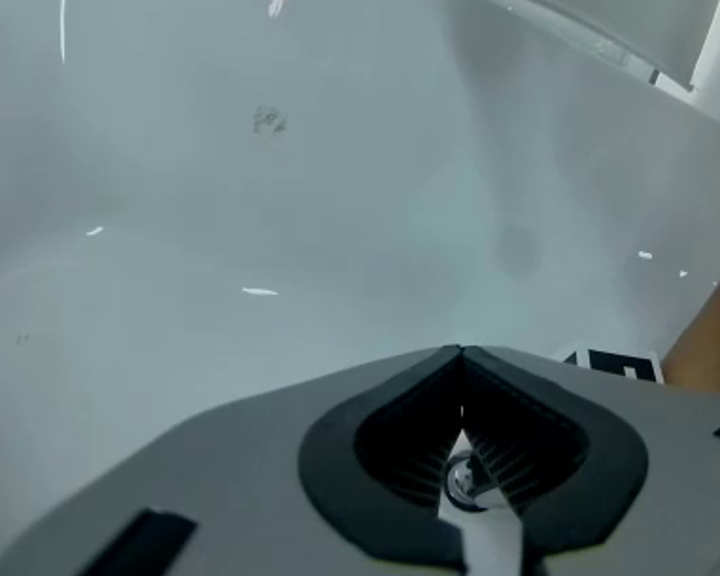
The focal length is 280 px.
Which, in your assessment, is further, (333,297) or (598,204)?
(333,297)

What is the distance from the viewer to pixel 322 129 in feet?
0.909

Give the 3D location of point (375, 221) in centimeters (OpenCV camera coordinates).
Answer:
(1.5, -7.2, 31.5)

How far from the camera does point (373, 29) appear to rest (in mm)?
210

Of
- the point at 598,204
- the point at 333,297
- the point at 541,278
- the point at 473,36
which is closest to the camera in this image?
the point at 473,36

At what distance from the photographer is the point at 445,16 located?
7.24 inches

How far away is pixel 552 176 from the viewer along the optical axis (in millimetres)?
234

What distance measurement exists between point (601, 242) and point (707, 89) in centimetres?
52.6

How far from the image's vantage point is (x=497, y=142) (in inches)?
9.24

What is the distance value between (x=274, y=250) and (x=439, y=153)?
226 mm

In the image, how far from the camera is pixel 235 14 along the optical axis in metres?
0.233

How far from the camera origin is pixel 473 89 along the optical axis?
0.214 metres

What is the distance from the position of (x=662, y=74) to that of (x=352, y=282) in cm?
71.7

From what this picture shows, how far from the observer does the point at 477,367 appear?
0.305ft

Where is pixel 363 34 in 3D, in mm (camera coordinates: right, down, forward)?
(-14, -241, 215)

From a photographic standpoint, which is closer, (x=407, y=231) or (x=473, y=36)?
(x=473, y=36)

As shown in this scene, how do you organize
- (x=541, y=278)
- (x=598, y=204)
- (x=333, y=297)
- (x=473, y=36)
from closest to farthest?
1. (x=473, y=36)
2. (x=598, y=204)
3. (x=541, y=278)
4. (x=333, y=297)

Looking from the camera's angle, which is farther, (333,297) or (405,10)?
(333,297)

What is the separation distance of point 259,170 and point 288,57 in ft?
0.421

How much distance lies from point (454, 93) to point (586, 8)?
0.401 m

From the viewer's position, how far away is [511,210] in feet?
0.875

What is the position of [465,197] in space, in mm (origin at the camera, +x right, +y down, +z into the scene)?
(108, -94, 274)

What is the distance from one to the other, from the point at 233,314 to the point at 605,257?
47.9 cm
